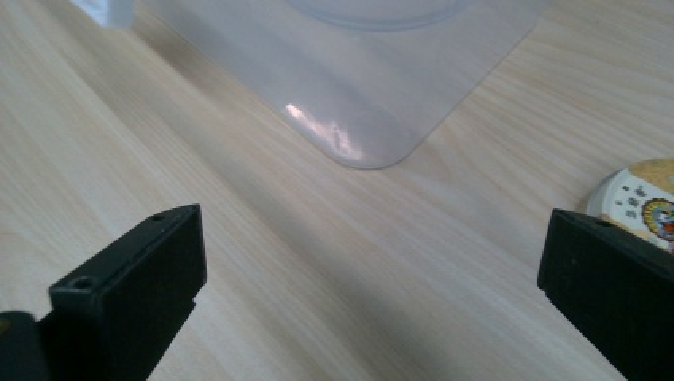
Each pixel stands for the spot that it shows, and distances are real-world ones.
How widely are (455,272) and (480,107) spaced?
0.307ft

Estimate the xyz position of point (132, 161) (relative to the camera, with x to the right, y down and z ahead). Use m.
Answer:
(-0.108, -0.015, 0.182)

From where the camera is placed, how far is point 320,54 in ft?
0.68

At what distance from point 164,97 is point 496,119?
18.7 cm

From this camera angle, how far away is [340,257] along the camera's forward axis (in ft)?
0.51

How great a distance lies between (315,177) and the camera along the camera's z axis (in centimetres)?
17.4

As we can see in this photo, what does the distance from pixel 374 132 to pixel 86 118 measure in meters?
0.16

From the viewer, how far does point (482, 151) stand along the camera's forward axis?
0.18m

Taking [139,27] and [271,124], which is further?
[139,27]

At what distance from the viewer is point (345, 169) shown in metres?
0.17

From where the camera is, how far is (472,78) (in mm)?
196

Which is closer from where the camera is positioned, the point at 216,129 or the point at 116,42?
the point at 216,129

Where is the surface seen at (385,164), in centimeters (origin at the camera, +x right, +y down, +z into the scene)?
(2.5, -1.3, 17.6)

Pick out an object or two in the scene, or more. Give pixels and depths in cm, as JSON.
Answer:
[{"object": "printed label", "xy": [641, 200], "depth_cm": 13.9}]

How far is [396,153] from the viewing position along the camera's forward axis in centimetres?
17.8

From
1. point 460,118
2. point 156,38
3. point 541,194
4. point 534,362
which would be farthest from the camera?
point 156,38

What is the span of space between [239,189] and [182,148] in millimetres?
42

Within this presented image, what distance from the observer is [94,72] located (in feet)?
0.69
